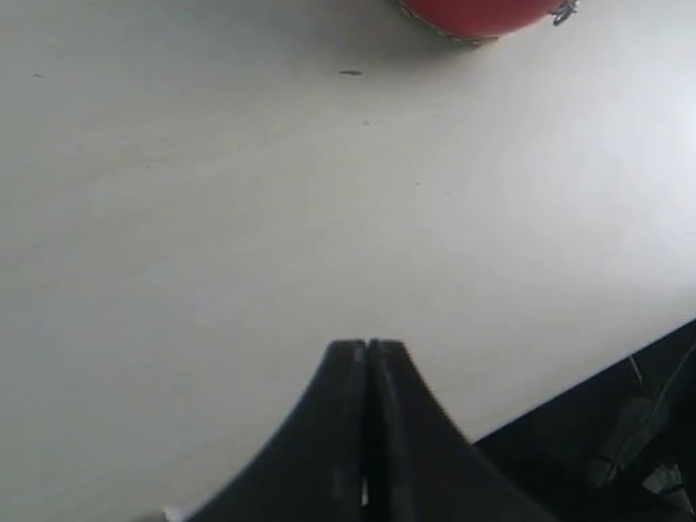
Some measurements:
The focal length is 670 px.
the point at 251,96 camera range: 14.1 in
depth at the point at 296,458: 3.2 in
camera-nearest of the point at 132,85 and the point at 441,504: the point at 441,504
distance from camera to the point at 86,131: 12.8 in
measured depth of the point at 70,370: 11.9 in
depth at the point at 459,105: 15.9 in
